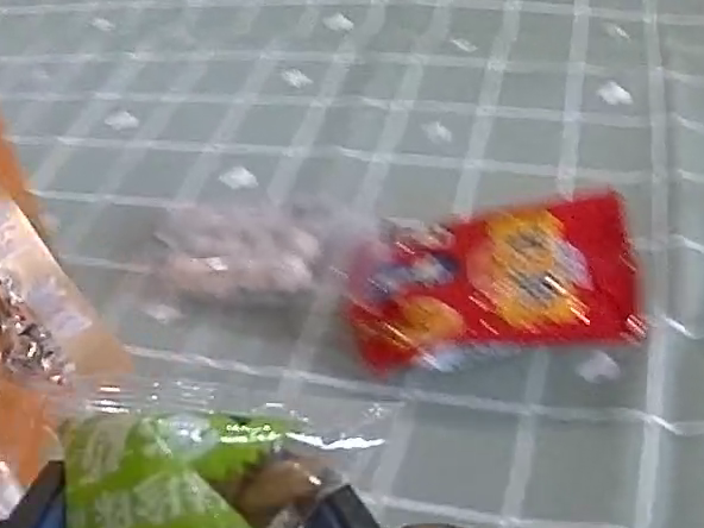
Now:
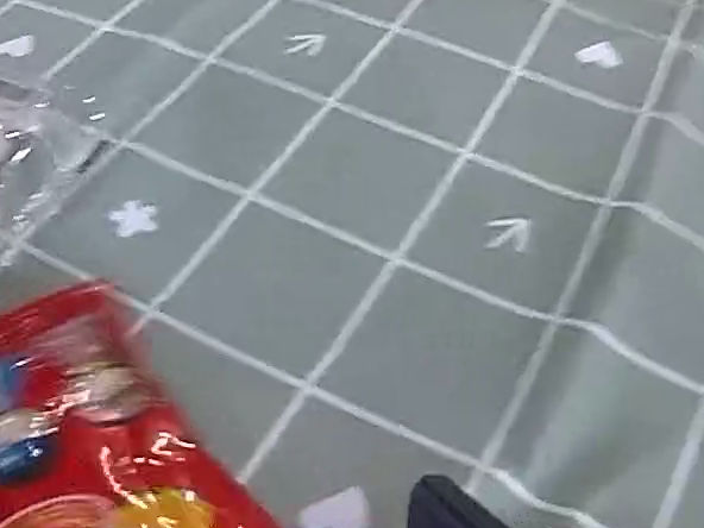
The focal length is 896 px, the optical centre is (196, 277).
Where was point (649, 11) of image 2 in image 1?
[630, 55]
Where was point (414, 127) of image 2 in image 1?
[532, 164]
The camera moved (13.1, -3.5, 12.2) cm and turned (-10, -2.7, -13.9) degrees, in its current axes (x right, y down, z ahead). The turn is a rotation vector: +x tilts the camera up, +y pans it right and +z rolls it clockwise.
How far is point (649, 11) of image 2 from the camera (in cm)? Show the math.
Match in image 1: (630, 55)
Lens distortion: too large to triangulate
Depth by eye ≈ 30.8 cm
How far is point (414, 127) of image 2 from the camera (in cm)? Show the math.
Match in image 1: (532, 164)
Lens distortion: too large to triangulate
Depth by eye ≈ 27.2 cm
